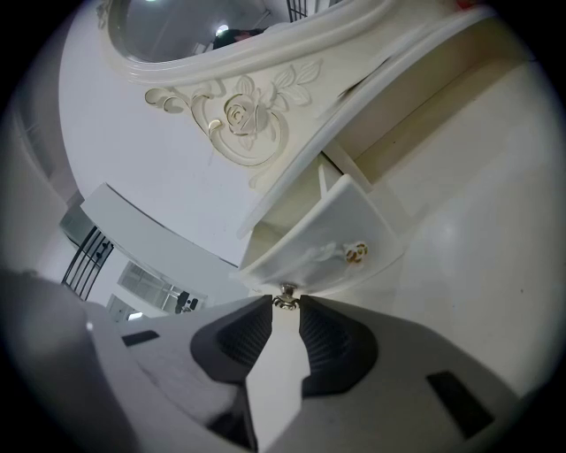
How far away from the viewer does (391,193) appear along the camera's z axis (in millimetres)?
117

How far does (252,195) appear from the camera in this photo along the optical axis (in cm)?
38.2

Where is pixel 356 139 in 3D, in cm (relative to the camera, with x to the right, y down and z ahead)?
(10.9, -13.7, 16.8)

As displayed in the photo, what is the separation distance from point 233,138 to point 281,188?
0.166m

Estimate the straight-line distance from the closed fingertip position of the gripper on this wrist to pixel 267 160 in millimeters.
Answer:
201

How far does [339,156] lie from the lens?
0.371 ft

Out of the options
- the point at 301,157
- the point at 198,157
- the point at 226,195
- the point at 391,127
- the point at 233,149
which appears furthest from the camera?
the point at 226,195

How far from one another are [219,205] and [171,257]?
21.43 inches

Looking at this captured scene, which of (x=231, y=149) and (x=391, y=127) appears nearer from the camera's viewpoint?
(x=391, y=127)

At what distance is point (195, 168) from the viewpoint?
1.099ft

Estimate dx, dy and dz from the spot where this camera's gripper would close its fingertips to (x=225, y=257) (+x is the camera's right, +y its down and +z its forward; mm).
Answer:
(-385, 131, 685)

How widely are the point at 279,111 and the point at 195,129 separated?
24.0cm

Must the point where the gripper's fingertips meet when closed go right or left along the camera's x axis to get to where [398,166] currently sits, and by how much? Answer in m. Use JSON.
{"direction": "right", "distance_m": 0.135}

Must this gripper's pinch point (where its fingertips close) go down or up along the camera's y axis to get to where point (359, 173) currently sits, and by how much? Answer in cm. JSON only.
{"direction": "up", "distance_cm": 10.9}

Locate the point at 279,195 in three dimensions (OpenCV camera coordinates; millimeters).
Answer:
(-7, -30, 119)

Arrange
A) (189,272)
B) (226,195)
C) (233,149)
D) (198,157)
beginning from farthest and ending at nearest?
(189,272), (226,195), (198,157), (233,149)

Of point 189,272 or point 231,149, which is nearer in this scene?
point 231,149

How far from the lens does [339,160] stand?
0.379ft

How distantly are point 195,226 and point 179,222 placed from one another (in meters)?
0.114

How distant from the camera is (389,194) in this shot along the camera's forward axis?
0.119 m

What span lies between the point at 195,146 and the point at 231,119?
207 mm

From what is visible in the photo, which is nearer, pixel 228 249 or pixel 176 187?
pixel 176 187

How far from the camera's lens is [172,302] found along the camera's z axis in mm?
3474

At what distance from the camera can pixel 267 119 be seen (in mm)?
164

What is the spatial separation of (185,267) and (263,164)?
0.795 m

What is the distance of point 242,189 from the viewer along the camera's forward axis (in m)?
0.371

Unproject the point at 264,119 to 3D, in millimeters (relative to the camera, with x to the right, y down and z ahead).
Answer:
(-32, -162, 163)
